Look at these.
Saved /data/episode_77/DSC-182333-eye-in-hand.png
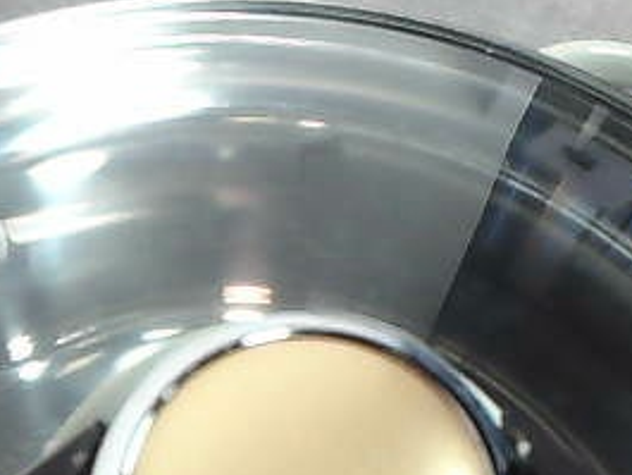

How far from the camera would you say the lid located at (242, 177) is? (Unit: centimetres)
20.8 cm
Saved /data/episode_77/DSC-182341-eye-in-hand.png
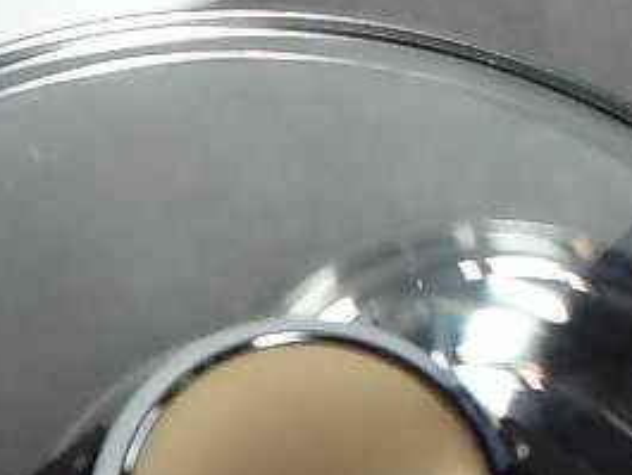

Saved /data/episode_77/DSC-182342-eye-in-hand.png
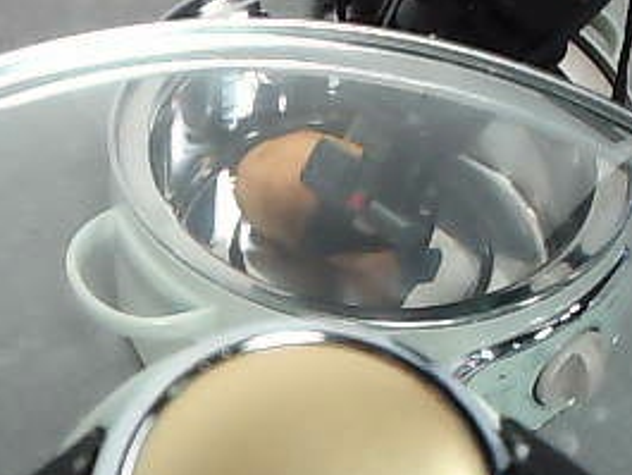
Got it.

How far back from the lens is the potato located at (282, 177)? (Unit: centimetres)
21.9 cm
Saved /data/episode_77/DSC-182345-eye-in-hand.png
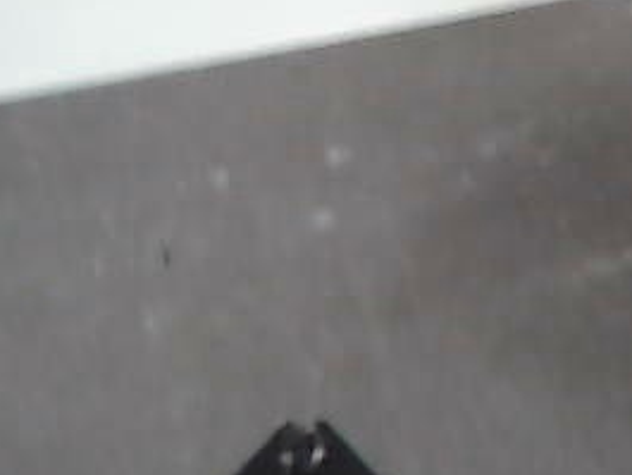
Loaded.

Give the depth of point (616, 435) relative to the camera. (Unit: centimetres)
36.2 cm
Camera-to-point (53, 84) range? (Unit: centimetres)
75.1 cm
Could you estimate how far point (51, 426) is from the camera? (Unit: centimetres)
41.2 cm
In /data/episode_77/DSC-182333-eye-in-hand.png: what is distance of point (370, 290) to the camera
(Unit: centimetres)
21.2 cm
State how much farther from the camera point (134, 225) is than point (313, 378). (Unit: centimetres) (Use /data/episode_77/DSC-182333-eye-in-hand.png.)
9.4 cm
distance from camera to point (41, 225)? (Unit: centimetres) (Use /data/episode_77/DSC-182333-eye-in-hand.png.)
20.0 cm
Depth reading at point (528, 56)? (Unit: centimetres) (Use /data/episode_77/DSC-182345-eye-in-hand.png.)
67.6 cm
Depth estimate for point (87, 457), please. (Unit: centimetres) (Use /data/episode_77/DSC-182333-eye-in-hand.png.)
11.9 cm
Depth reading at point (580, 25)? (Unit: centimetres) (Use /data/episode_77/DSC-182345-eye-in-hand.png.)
71.0 cm
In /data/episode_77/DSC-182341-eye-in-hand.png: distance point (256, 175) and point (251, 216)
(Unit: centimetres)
0.9 cm
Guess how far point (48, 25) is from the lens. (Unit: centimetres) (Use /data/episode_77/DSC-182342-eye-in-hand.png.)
74.1 cm
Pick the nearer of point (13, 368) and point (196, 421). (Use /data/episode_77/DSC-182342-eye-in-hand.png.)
Point (196, 421)
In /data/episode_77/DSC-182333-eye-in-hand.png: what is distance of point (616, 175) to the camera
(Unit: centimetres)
20.4 cm
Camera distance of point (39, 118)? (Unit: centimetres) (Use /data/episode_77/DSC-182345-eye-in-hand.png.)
71.1 cm
